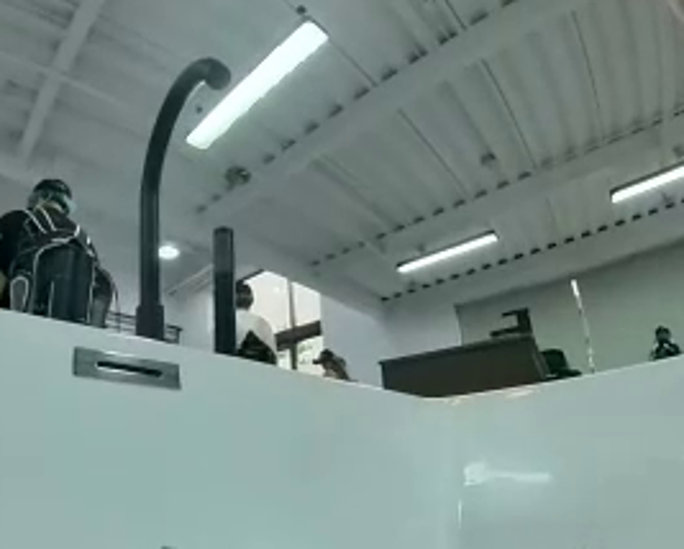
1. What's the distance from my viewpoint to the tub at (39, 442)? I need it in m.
approx. 0.209 metres
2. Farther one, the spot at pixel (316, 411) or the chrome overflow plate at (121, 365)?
the spot at pixel (316, 411)
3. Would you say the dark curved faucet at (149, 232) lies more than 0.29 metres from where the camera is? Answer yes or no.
yes
